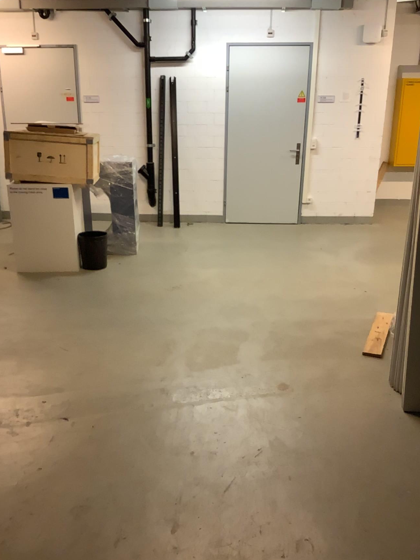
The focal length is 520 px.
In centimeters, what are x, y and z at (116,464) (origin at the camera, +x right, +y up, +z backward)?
(-44, -87, -245)

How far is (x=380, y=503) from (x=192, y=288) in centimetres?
283

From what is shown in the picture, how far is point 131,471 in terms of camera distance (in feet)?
7.87

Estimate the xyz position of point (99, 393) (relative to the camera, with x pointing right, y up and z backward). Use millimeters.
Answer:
(-644, -663, -3038)

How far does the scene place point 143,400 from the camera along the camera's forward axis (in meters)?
2.97

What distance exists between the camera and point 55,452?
99.5 inches

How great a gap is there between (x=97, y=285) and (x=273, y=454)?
2.77m

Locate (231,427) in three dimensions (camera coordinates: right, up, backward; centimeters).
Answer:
(11, -77, -274)

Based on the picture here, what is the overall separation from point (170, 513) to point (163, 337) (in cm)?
171

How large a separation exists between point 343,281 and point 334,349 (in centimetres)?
154

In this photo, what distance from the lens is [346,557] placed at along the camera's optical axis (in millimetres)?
1960

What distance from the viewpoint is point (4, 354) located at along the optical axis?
3.48 meters

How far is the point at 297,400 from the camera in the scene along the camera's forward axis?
2.98m

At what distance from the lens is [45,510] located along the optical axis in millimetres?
2166

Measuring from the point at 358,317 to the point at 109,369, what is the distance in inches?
80.1

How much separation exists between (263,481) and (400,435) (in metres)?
0.82

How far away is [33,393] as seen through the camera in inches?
119

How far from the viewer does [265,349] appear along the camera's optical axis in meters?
3.60
